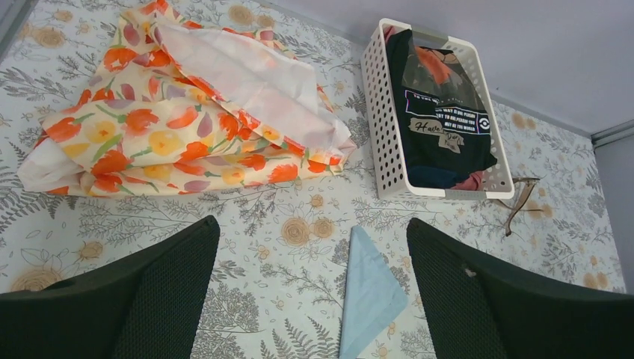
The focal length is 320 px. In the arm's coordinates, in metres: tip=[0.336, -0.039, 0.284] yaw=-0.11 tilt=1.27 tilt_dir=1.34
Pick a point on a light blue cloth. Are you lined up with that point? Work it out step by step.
Light blue cloth: at (375, 302)
Going straight down, the gripper lands at: (232, 275)
Gap right in the image ~ 0.196 m
Gap up in the image ~ -0.029 m
Image right, in the arm's axes = (cos(yaw), sin(yaw)) = (cos(-0.11), sin(-0.11)) = (0.994, -0.110)
Image up, in the arm's axes = (-sin(yaw), cos(yaw)) = (0.110, 0.994)
Move = gap right * image right + gap up * image up = 0.196 * (0.994, -0.110) + (-0.029) * (0.110, 0.994) = (0.192, -0.050) m
New position = tip + move = (0.336, -0.039) + (0.192, -0.050) = (0.528, -0.089) m
Distance to move = sqrt(0.192**2 + (-0.050)**2) = 0.198 m
Lined up (within 0.02 m)? 0.198 >= 0.02, so no
